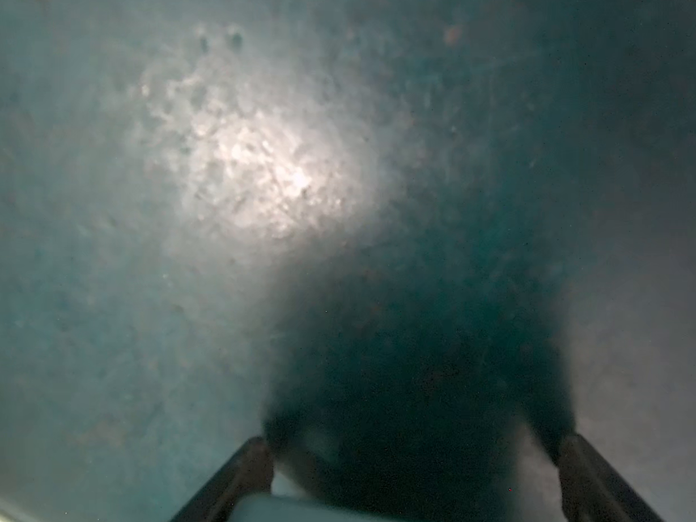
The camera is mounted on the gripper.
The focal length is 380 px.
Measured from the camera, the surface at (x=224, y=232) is 8.4 cm away.
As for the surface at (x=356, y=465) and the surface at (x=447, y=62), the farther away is the surface at (x=356, y=465).
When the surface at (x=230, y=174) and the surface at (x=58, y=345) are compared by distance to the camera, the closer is the surface at (x=230, y=174).
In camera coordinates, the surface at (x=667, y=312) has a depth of 7.2 cm.
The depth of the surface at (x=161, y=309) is 9.5 cm.
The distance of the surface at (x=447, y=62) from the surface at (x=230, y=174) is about 4.6 cm.
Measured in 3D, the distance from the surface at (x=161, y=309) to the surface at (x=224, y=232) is 2.4 cm.
